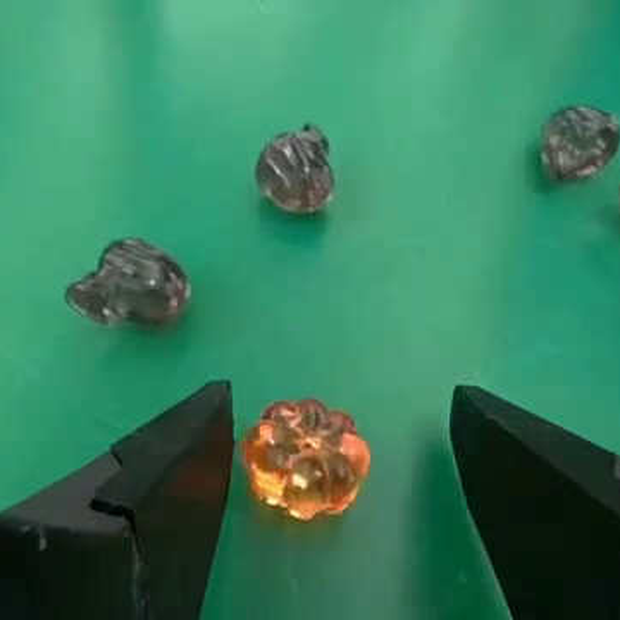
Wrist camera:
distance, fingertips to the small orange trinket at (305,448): 1.5 centimeters
